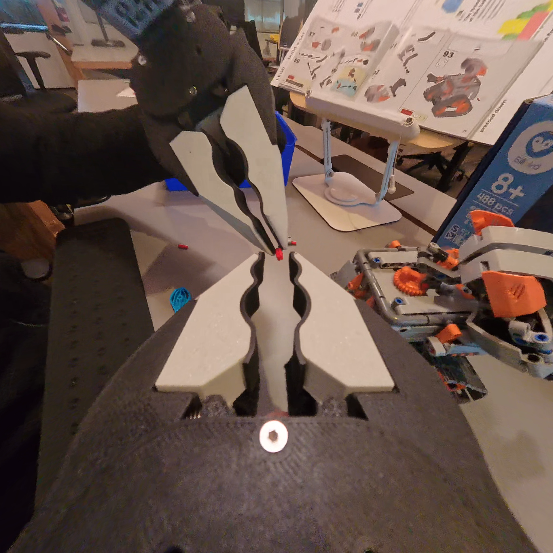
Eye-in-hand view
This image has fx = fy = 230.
pixel (46, 395) vs pixel (304, 206) nearer: Pixel (46, 395).
pixel (83, 314) / pixel (437, 166) distance: 296.3 cm.
closer: pixel (342, 135) or pixel (229, 245): Pixel (229, 245).
Euclidean distance pixel (304, 206) to pixel (46, 395): 46.9 cm.
range offset pixel (437, 166) behind pixel (83, 314): 203.6 cm.
pixel (64, 89) camera depth: 366.4 cm.
